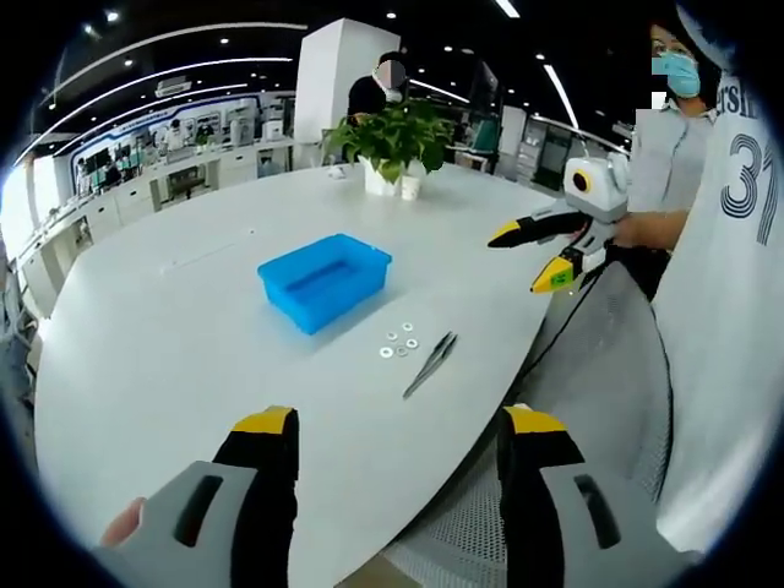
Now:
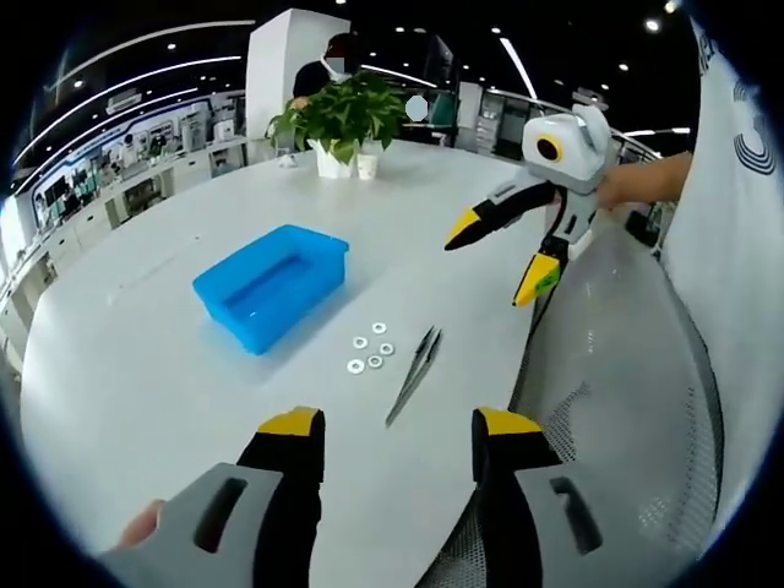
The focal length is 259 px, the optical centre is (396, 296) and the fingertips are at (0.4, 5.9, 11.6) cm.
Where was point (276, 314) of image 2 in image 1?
[327, 303]
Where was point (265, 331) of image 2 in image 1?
[318, 316]
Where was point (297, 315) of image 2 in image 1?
[344, 307]
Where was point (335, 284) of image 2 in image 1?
[376, 288]
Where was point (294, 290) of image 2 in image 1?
[343, 288]
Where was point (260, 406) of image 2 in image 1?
[306, 377]
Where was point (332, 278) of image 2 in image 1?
[374, 283]
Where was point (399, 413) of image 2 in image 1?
[415, 391]
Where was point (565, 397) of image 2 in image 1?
[553, 398]
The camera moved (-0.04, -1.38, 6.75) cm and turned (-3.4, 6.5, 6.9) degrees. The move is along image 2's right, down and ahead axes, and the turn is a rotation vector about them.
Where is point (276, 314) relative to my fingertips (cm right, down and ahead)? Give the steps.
In image 1: (327, 303)
Lens distortion: too large to triangulate
Estimated depth ≈ 23.7 cm
Right of the camera ≈ -11.9 cm
Down from the camera ≈ 1.8 cm
Offset = (right, down, depth) - fingertips = (-11.9, 1.8, 23.7) - (0.4, 5.9, 11.6) = (-12.3, -4.1, 12.1) cm
Between the fingers? no
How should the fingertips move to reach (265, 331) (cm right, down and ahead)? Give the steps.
In image 1: (318, 316)
Lens distortion: too large to triangulate
Estimated depth ≈ 23.0 cm
Right of the camera ≈ -12.9 cm
Down from the camera ≈ 3.4 cm
Offset = (right, down, depth) - fingertips = (-12.9, 3.4, 23.0) - (0.4, 5.9, 11.6) = (-13.3, -2.5, 11.4) cm
Between the fingers? no
